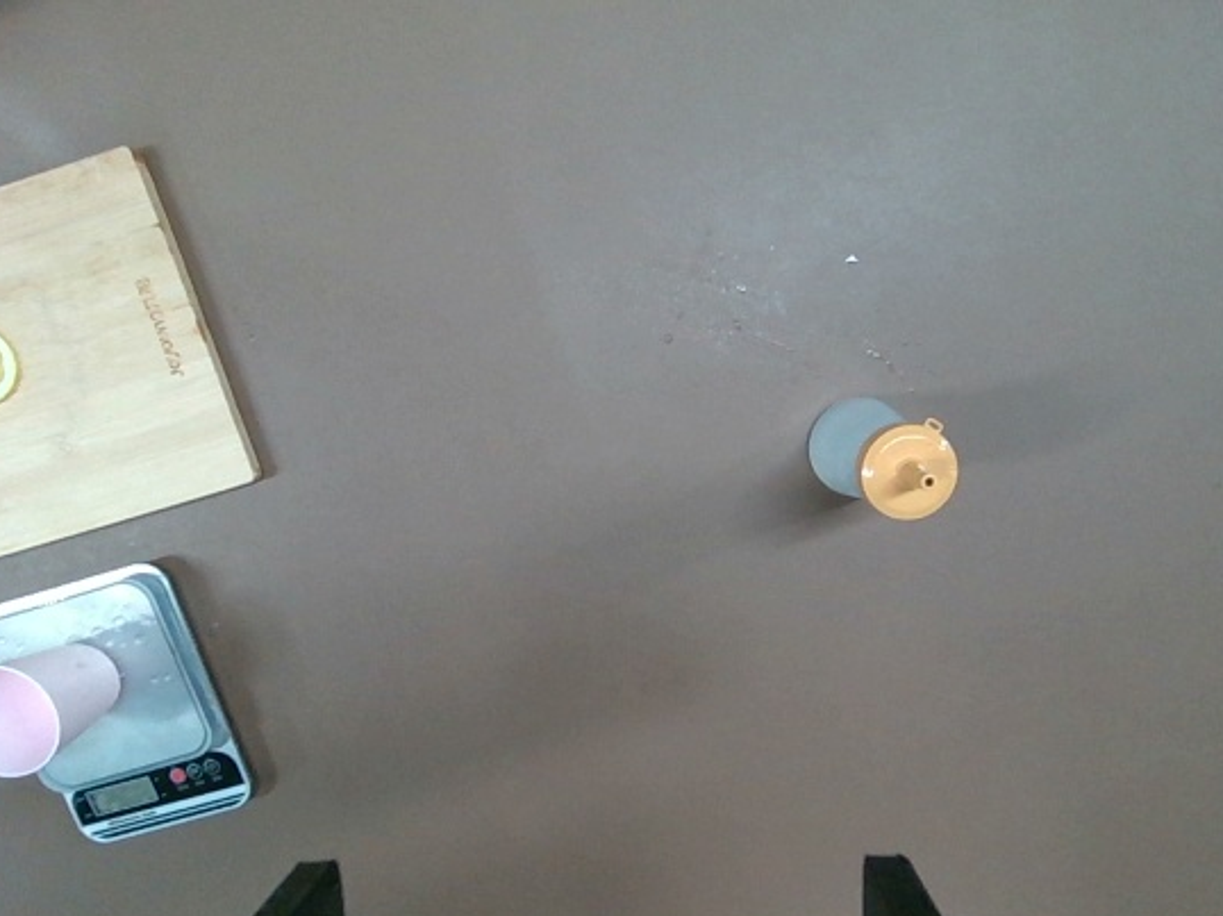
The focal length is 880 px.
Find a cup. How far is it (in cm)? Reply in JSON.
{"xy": [10, 714], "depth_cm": 55.3}
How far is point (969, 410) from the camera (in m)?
0.631
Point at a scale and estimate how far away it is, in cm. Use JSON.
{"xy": [162, 762], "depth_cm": 67.0}
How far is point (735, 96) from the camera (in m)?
0.593
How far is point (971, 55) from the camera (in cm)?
58.3
